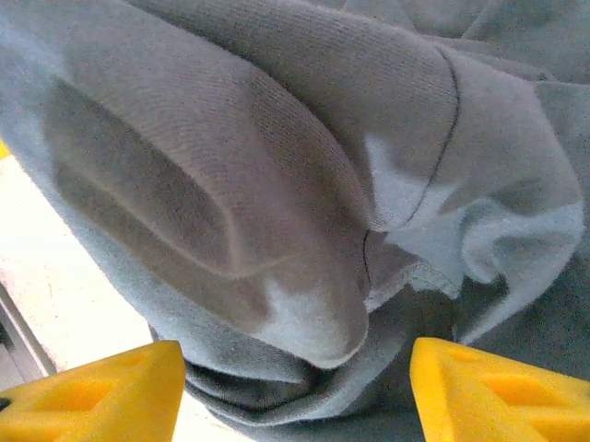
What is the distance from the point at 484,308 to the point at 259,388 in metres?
0.099

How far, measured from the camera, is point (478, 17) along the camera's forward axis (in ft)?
0.630

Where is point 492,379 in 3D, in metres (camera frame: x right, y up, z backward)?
(0.039, -0.031, -0.070)

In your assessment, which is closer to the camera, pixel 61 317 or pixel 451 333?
pixel 451 333

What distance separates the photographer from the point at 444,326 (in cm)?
17.1

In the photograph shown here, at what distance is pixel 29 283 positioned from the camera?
0.301 meters

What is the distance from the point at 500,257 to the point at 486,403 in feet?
0.295

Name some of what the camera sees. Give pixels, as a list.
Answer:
- t-shirt (277,138)

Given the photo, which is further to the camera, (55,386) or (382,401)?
(382,401)

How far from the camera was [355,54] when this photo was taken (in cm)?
6.9

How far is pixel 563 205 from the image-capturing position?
10.9 cm

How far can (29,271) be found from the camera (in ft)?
1.004

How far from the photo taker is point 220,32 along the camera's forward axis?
0.209 ft

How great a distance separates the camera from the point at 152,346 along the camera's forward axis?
0.085 meters

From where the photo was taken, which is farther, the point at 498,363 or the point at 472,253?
the point at 472,253

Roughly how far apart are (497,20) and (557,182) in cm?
13.2

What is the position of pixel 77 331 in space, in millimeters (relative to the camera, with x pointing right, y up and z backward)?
(-158, -82, -267)

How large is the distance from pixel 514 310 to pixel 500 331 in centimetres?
2.0
